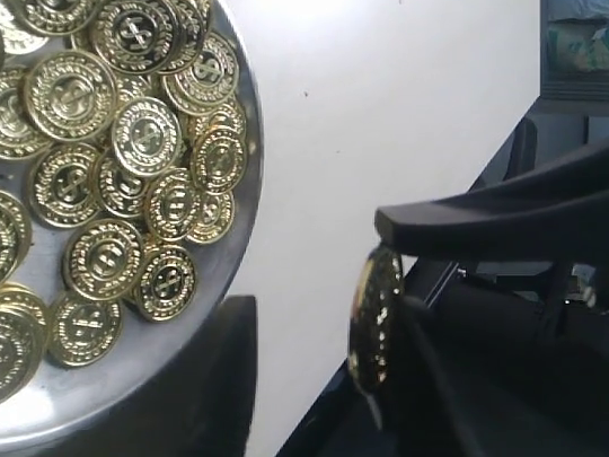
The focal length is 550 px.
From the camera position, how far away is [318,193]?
1.187ft

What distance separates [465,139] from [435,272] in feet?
0.483

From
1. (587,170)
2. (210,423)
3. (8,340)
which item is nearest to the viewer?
(210,423)

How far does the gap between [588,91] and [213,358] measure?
3.670 m

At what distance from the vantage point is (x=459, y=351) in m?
0.094

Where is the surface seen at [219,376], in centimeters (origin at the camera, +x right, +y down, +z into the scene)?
(-1.5, 2.5, 9.8)

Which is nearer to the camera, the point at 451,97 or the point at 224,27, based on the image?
the point at 224,27

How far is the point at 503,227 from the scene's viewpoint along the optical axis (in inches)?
4.87

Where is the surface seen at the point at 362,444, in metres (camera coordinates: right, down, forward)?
(0.048, 0.176, 0.473)

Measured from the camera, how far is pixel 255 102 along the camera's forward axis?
27.7 centimetres

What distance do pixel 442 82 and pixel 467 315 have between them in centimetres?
20.9

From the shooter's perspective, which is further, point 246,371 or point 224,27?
point 224,27

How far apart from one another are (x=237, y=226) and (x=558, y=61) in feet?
11.402

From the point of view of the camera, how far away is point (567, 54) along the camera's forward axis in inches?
125.13

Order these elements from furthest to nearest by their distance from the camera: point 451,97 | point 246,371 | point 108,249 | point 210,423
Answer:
point 451,97 > point 108,249 > point 246,371 > point 210,423

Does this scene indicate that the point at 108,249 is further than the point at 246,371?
Yes

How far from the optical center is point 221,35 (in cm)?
25.2

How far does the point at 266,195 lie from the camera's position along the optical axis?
321 millimetres

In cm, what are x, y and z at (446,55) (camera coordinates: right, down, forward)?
(12.8, -15.6, 49.0)

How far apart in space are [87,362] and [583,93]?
3.583m

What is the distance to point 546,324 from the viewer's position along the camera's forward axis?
17.61 inches

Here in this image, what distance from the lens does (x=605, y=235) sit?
0.124 m

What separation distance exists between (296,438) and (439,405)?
315 mm
